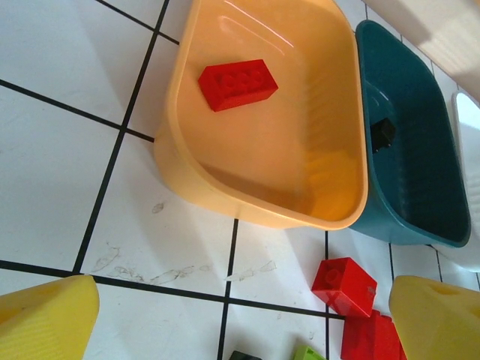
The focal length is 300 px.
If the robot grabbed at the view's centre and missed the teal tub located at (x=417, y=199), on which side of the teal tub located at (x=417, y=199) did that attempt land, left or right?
left
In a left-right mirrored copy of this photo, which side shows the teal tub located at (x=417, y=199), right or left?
left
